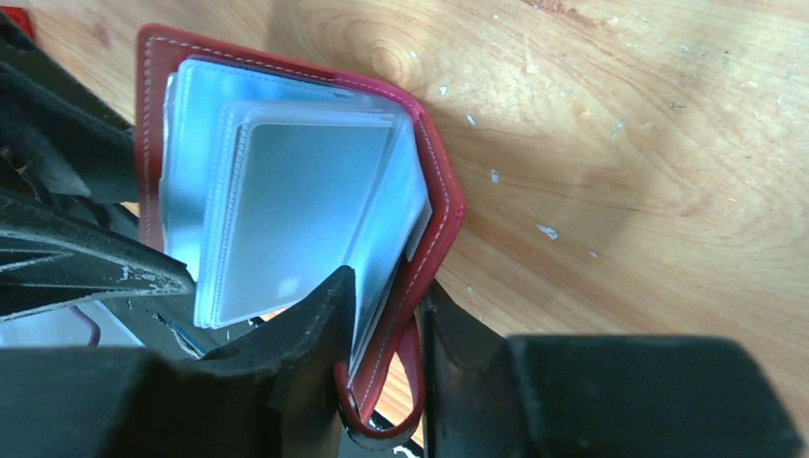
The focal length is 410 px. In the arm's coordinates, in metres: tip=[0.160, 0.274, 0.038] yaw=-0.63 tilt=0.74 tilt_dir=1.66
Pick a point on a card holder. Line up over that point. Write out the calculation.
Card holder: pixel (170, 45)
Going straight down, the gripper lands at: (384, 276)
Offset right in the picture ~ -0.046 m
Offset up in the picture ~ 0.077 m
Picture right, in the arm's axes = (cos(yaw), sin(yaw)) = (cos(-0.63), sin(-0.63)) = (0.808, -0.589)
Picture up, in the arm's axes = (-sin(yaw), cos(yaw)) = (0.589, 0.808)
Move = offset right * picture right + offset up * picture up = -0.046 * (0.808, -0.589) + 0.077 * (0.589, 0.808) = (0.008, 0.089) m
Goal = tip + move = (0.160, 0.274) + (0.008, 0.089) = (0.168, 0.363) m
Distance to move = sqrt(0.008**2 + 0.089**2) = 0.089 m
Lined up already (within 0.02 m)? 0.089 >= 0.02, so no
